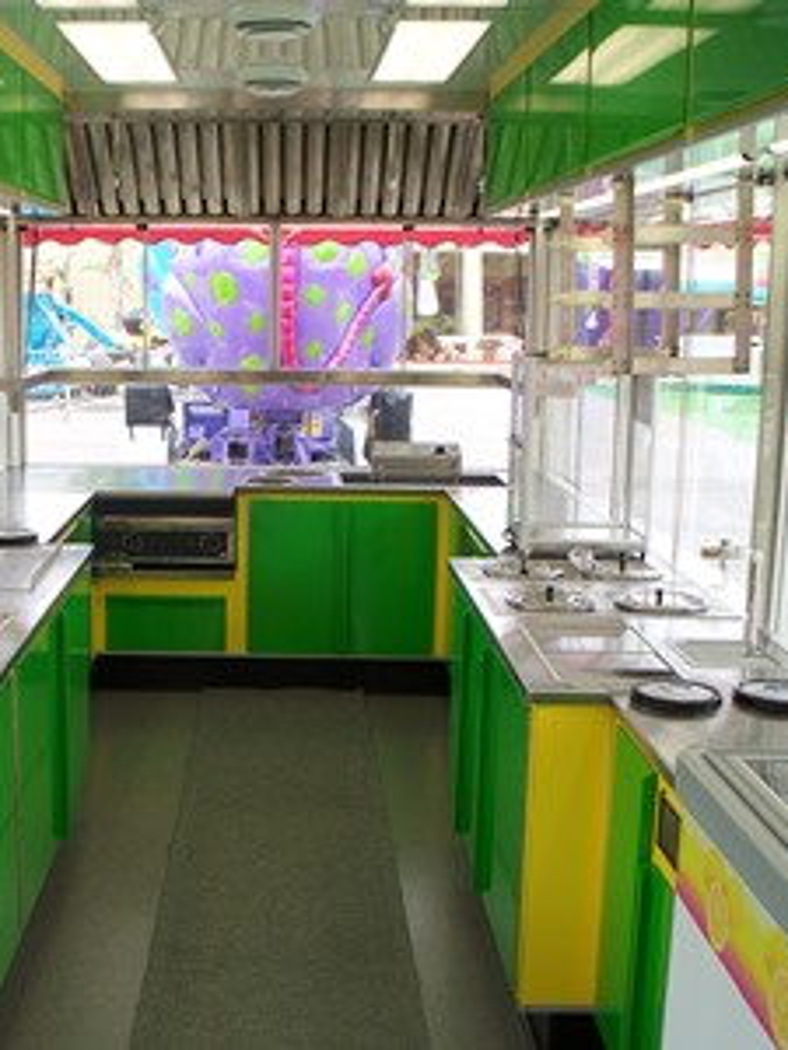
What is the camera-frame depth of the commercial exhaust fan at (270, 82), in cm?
515.7
